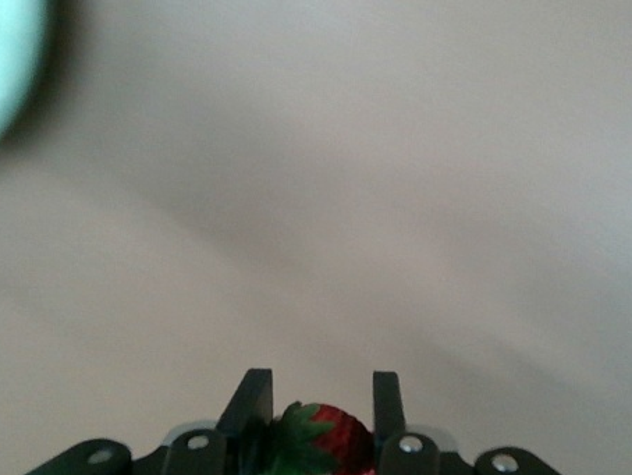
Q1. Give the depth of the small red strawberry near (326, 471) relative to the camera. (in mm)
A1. roughly 137 millimetres

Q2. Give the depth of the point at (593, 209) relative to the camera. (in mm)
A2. roughly 233 millimetres

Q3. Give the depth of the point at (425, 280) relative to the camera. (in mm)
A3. roughly 258 millimetres

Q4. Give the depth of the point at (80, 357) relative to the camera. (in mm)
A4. roughly 313 millimetres

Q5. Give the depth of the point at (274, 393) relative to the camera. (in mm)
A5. roughly 291 millimetres

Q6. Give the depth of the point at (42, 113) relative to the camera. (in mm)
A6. roughly 281 millimetres

